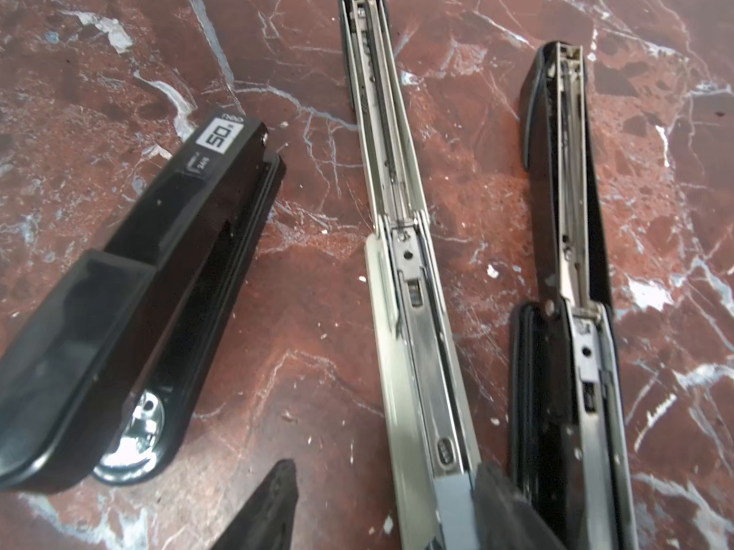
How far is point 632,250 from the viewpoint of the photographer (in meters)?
0.171

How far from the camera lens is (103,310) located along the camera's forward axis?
105 mm

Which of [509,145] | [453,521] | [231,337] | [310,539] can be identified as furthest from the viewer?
[509,145]

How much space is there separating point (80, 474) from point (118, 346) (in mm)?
35

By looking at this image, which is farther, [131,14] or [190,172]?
[131,14]

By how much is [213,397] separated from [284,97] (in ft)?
0.519

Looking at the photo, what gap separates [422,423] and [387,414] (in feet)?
0.081

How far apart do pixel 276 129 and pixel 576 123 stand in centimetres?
15.7

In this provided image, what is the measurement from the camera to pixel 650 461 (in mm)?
140

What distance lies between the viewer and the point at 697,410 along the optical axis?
14.6 cm

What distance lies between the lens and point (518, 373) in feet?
0.482

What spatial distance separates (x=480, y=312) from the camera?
161 mm

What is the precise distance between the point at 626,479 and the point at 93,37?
347 mm

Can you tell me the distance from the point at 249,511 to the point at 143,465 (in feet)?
0.287

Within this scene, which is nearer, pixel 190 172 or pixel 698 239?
pixel 190 172

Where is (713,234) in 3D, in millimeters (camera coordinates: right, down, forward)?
(185, -20, 174)

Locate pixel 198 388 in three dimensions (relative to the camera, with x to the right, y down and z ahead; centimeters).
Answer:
(-7.0, 4.5, 14.6)

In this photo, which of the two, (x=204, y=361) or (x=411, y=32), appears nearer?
(x=204, y=361)

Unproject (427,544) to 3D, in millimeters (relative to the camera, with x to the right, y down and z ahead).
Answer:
(23, 94, 124)

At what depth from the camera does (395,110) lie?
6.85 inches

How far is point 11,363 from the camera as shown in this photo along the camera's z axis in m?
0.096

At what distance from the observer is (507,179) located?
186 mm

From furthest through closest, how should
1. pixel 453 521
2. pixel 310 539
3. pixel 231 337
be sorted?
pixel 231 337 > pixel 310 539 > pixel 453 521
